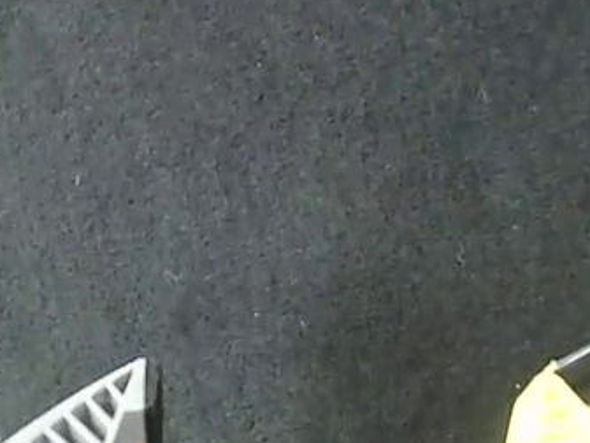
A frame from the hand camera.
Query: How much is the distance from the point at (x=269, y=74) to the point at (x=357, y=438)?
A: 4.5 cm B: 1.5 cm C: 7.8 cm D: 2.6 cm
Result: C
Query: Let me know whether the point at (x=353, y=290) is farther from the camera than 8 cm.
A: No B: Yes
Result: B
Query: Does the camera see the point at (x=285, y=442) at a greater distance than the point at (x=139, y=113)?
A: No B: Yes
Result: A
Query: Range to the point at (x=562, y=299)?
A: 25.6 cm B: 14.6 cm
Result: B
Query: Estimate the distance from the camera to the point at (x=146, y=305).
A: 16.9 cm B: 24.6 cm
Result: A
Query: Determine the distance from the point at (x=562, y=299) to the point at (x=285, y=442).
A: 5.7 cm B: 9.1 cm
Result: A
